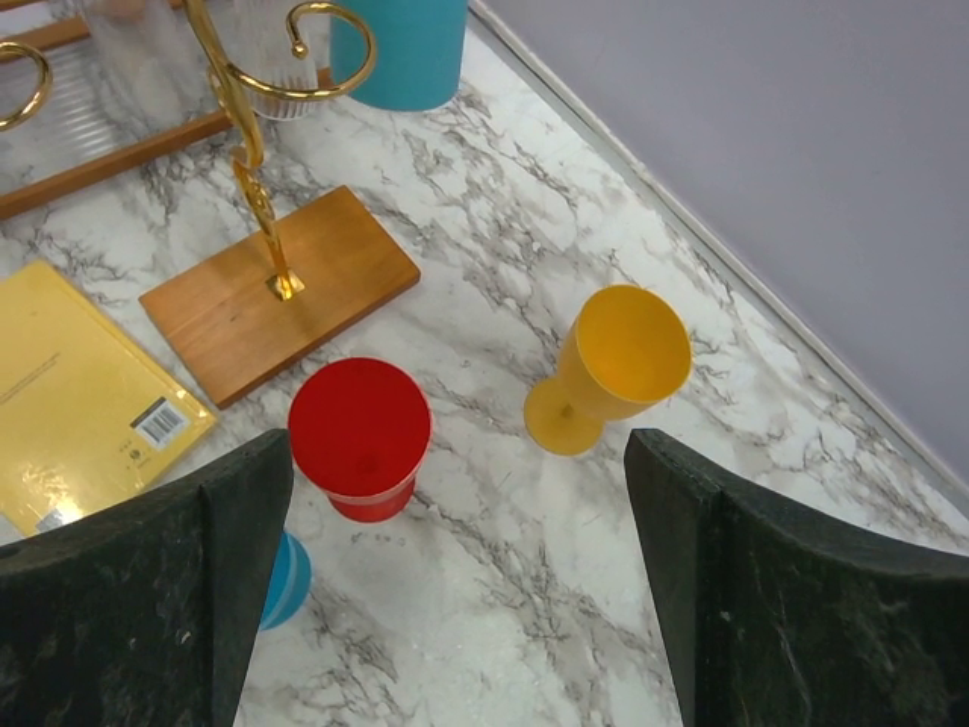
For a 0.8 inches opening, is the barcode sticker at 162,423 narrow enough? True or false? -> false
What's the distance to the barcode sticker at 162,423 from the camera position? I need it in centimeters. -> I'd say 47.0 centimeters.
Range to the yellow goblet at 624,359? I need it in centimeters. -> Approximately 44.7 centimeters.
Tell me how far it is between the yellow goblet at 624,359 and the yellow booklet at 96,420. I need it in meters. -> 0.412 meters
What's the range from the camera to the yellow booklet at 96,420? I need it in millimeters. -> Maybe 462 millimeters.
